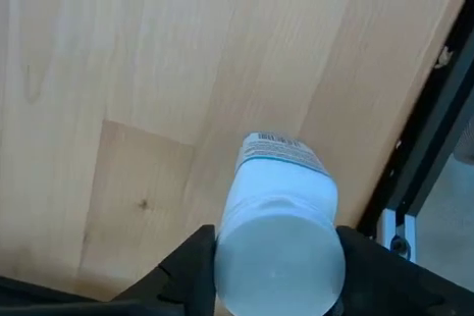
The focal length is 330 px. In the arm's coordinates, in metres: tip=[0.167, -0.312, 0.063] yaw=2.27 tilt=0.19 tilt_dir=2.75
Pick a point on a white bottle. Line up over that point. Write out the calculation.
White bottle: pixel (279, 256)
Where the gripper would land: (276, 243)
Gap right in the picture ≈ -0.004 m
Gap up in the picture ≈ 0.007 m, after correcting for the viewing angle (in raw pixels, the point is below the landing spot)
Picture right, in the arm's axes = (cos(yaw), sin(yaw)) = (cos(2.27), sin(2.27)) = (-0.644, 0.765)
Picture up, in the arm's axes = (-sin(yaw), cos(yaw)) = (-0.765, -0.644)
Move = gap right × picture right + gap up × picture up = -0.004 × (-0.644, 0.765) + 0.007 × (-0.765, -0.644) = (-0.003, -0.008) m
New position = tip + move = (0.167, -0.312) + (-0.003, -0.008) = (0.164, -0.320) m
Length of the move = √((-0.003)² + (-0.008)²) = 0.009 m
Lined up before moving (within 0.02 m)? 0.009 < 0.02, so yes
